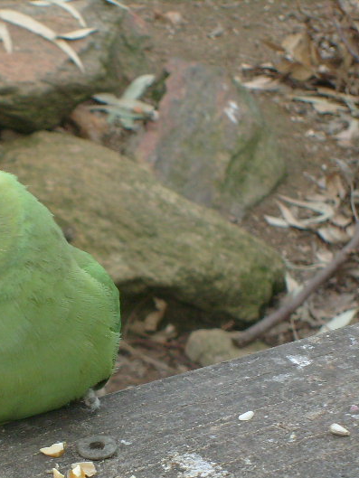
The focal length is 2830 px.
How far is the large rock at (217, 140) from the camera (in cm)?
225.0
